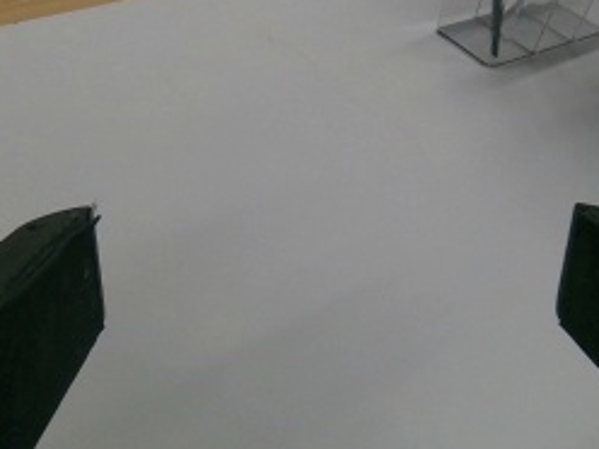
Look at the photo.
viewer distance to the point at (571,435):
19.8 cm.
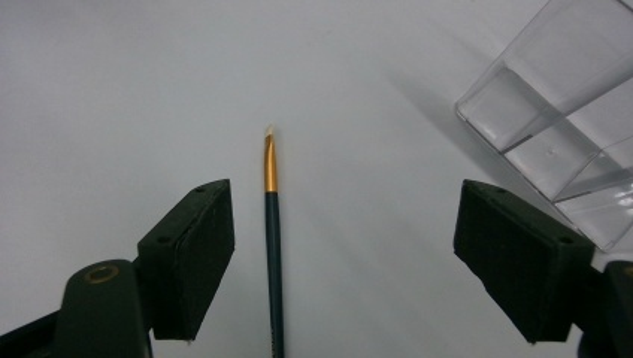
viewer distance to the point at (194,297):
7.3 cm.
